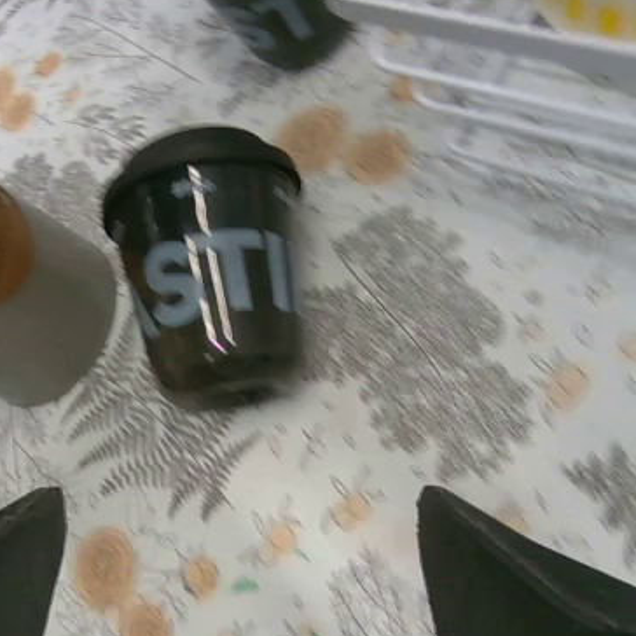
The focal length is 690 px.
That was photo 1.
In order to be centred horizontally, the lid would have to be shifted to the right.
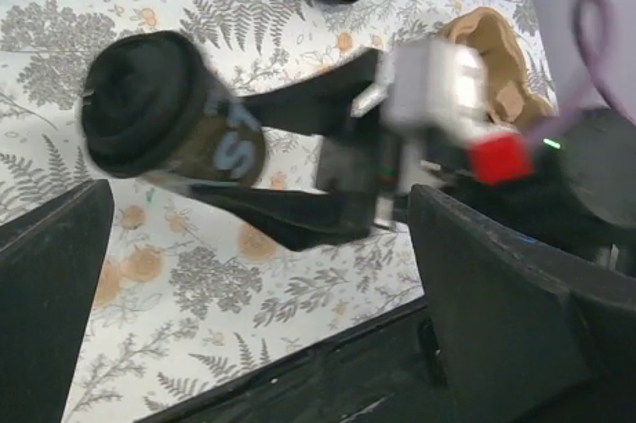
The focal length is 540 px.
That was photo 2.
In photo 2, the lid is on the left.
